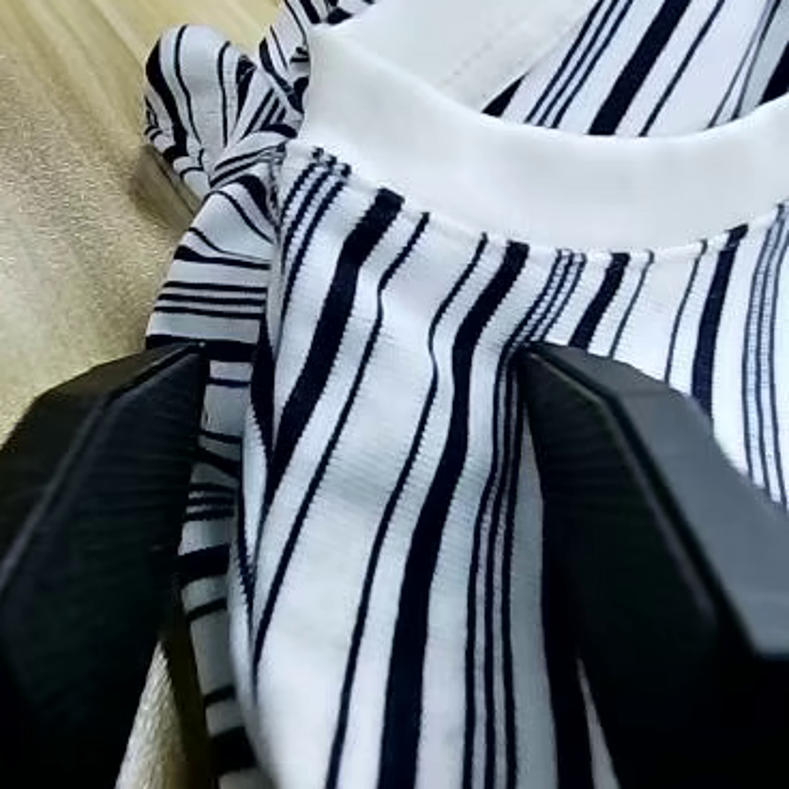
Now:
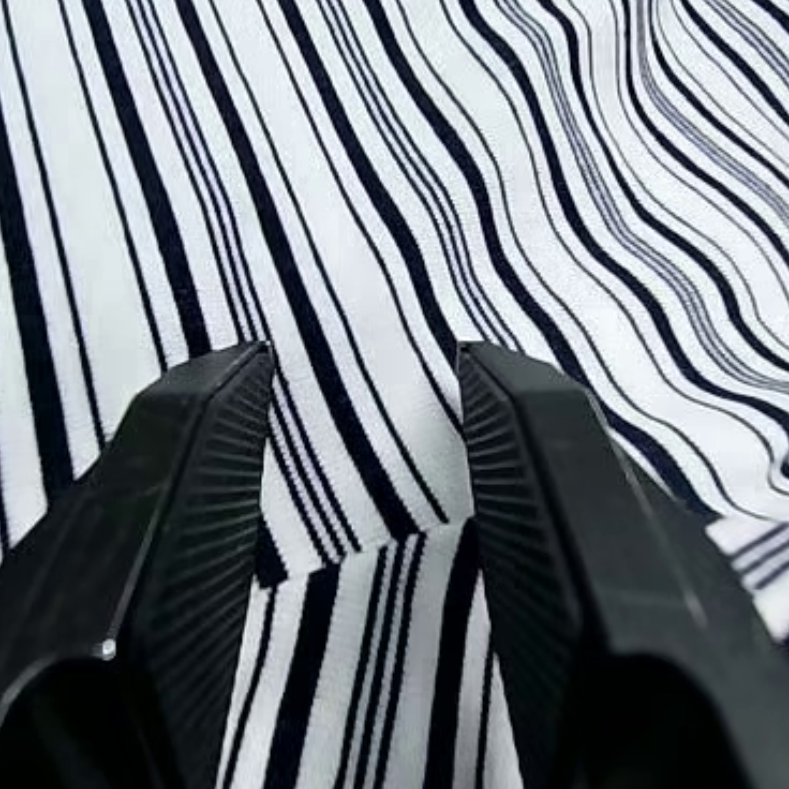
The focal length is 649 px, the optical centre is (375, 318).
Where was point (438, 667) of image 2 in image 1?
moved
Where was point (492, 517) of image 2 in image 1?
on the gripper
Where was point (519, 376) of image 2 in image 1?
on the gripper
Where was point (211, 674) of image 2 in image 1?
on the gripper
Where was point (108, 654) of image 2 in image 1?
on the gripper
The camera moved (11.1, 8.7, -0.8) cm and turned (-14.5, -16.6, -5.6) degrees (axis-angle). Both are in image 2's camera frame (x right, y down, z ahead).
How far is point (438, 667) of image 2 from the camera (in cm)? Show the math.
In image 1: it moved, so can't triangulate
Depth by eye ≈ 9.5 cm
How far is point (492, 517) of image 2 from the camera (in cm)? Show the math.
In image 1: it moves with the camera, so can't triangulate
Depth by eye ≈ 7.6 cm
